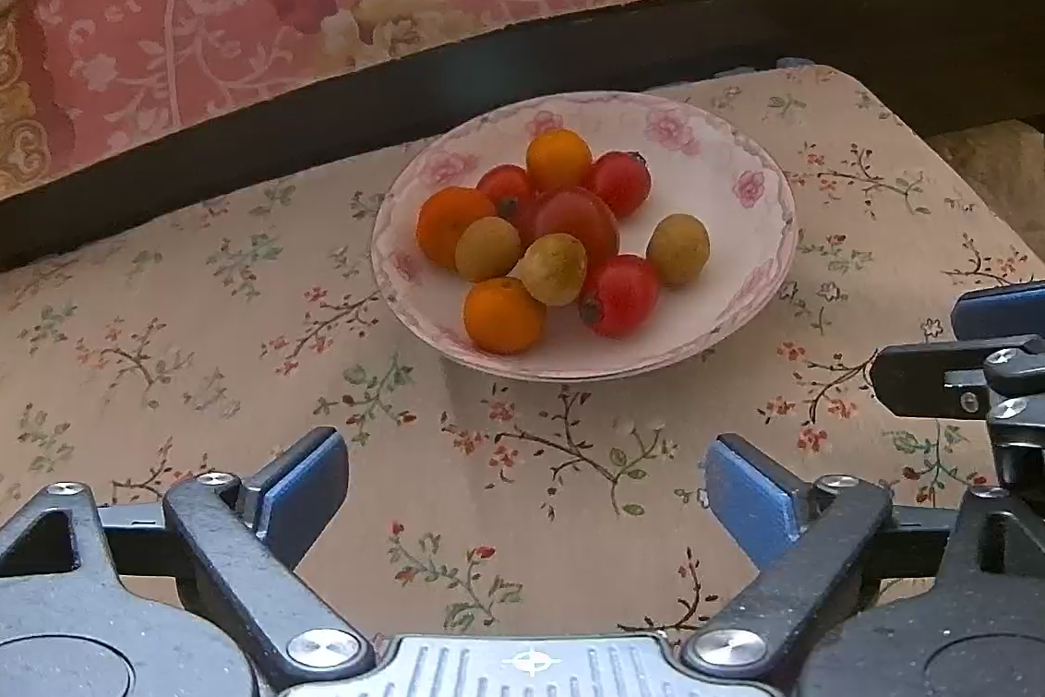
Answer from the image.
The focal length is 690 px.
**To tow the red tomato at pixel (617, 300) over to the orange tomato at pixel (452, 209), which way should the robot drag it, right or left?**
left

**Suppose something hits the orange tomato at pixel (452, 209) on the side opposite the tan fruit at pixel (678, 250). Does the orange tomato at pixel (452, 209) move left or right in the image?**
right

